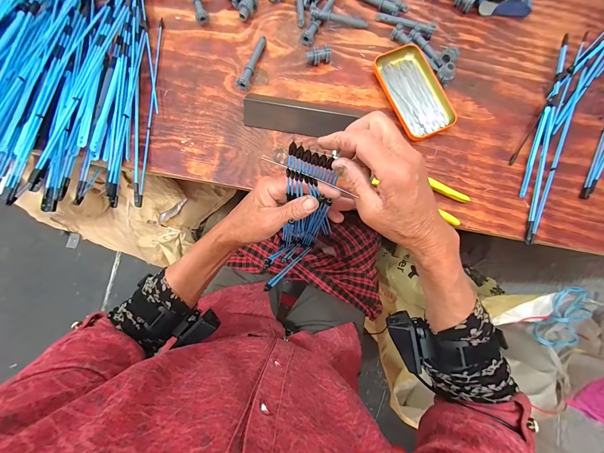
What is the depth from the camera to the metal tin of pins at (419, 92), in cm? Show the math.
Edge pixels: (391, 50), (436, 133)
True span across the view ≈ 14.3 cm
Apparent span = √((436 - 391)² + (133 - 50)²) = 94 px
Focal length ≈ 270 px
Depth = focal length × true span / apparent span = 270 × 14.3 / 94 = 41.1 cm
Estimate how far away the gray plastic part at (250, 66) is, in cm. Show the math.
Edge pixels: (262, 36), (241, 89)
True span across the view ≈ 8.8 cm
Apparent span = √((262 - 241)² + (89 - 36)²) = 57 px
Depth = focal length × true span / apparent span = 270 × 8.8 / 57 = 41.7 cm
